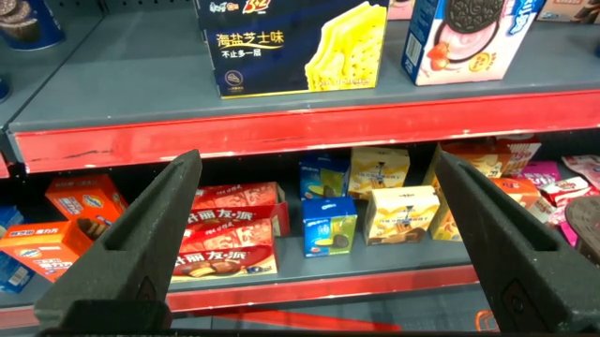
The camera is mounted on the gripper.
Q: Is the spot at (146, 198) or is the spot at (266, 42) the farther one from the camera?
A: the spot at (266, 42)
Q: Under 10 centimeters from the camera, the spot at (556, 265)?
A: yes
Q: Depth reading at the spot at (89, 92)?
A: 29.9 centimeters
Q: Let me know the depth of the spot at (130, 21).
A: 42.2 centimeters
